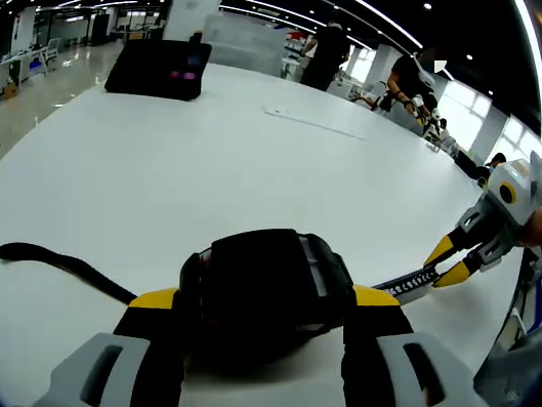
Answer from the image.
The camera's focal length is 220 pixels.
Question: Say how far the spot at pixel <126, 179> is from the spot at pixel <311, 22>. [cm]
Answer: Around 673.2 cm, point to point.

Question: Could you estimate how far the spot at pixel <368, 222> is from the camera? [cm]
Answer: It's roughly 26.5 cm from the lens.

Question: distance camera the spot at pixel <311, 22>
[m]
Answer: Its depth is about 4.447 m.

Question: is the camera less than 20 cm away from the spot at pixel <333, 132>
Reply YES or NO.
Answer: NO.

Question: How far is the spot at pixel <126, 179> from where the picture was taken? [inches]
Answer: Somewhere near 7.6 in.

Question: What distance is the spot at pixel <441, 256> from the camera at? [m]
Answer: Roughly 0.201 m.

